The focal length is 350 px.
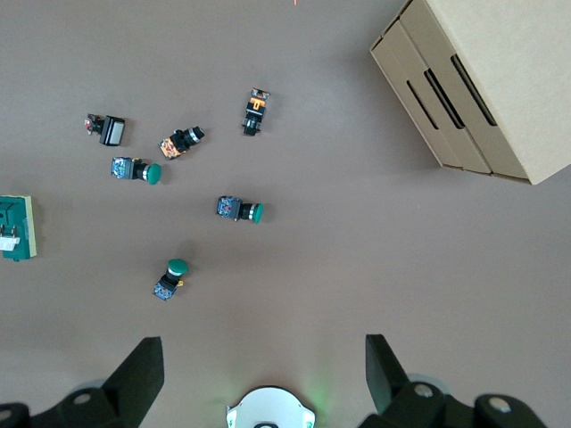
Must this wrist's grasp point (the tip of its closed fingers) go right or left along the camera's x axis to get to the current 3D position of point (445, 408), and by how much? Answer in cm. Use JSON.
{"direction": "right", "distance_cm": 5.6}

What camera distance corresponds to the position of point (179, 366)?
72.4 cm

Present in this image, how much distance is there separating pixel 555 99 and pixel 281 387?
0.678 m

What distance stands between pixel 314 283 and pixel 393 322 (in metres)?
0.179

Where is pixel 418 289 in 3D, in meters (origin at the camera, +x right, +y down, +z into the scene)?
(0.256, 0.144, 0.671)

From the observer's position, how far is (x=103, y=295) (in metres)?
0.694

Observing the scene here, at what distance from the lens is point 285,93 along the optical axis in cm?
60.0

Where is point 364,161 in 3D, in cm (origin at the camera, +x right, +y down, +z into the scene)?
(13.8, -9.7, 62.2)

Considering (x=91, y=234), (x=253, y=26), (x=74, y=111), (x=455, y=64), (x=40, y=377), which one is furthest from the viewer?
(x=40, y=377)

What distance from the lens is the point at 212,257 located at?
26.36 inches

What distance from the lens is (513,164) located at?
1.267ft

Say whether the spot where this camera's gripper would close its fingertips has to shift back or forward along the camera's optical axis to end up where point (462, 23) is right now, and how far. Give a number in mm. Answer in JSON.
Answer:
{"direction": "forward", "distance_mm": 179}

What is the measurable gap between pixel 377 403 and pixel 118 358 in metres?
0.749

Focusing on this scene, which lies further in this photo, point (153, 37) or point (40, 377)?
point (40, 377)

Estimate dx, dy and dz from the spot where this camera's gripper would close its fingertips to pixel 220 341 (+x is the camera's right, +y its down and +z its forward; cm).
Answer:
(-12.7, 19.9, 54.5)

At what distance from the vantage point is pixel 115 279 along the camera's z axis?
0.686 metres

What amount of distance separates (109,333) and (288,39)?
67.3 cm

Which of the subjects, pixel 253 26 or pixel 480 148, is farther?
pixel 253 26

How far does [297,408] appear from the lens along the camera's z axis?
0.715 meters

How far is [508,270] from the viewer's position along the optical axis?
2.155 ft

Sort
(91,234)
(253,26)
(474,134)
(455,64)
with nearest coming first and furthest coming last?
(455,64) → (474,134) → (253,26) → (91,234)

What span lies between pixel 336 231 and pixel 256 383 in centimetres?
37.2

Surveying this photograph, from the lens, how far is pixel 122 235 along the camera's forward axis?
0.665 meters

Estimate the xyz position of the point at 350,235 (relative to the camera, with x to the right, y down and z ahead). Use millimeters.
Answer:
(118, 39, 652)

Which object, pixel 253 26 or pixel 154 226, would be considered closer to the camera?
pixel 253 26

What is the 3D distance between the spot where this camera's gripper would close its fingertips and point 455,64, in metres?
0.356

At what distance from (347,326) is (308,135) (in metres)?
0.385
